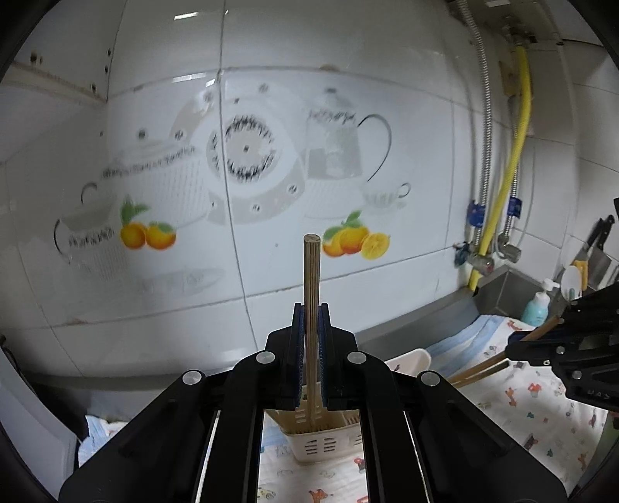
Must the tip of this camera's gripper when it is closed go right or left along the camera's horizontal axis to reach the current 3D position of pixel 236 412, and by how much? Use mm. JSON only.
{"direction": "left", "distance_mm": 21}

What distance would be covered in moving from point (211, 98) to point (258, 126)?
0.186 feet

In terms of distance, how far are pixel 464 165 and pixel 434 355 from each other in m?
0.371

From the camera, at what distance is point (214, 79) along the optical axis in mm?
172

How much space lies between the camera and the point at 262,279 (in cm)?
26.9

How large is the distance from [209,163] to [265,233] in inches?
3.68

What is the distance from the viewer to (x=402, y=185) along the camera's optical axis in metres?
0.291

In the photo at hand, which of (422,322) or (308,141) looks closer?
(308,141)

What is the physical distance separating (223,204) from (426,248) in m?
0.303

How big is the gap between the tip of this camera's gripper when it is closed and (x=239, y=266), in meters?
0.147

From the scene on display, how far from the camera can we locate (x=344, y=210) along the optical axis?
0.900 feet

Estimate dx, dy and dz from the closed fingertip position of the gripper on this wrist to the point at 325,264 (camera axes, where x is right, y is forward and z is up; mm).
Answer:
(17, 161, 18)

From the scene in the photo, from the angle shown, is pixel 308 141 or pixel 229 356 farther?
pixel 229 356

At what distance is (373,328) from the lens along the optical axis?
0.364m

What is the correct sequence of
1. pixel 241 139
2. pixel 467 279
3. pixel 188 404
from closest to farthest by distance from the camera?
pixel 188 404, pixel 241 139, pixel 467 279

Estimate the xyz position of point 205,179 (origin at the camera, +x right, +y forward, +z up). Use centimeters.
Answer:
(-10.3, 20.8, 6.8)

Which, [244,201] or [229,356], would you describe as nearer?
[244,201]

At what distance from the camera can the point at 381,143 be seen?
0.849ft

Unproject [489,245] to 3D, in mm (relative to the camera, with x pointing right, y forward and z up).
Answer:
(385, 414, 9)

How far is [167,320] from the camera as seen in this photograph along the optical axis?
0.242m

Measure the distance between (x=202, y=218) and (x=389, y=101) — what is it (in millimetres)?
255

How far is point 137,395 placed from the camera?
22.6 cm

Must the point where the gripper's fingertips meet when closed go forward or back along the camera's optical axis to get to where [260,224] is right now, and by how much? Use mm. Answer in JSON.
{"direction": "forward", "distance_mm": 114}

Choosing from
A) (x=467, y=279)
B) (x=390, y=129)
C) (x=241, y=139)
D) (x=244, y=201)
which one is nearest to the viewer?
(x=241, y=139)

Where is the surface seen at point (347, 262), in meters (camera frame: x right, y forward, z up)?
(0.045, 0.303, -0.015)

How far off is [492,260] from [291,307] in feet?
1.137

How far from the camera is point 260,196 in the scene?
0.234 meters
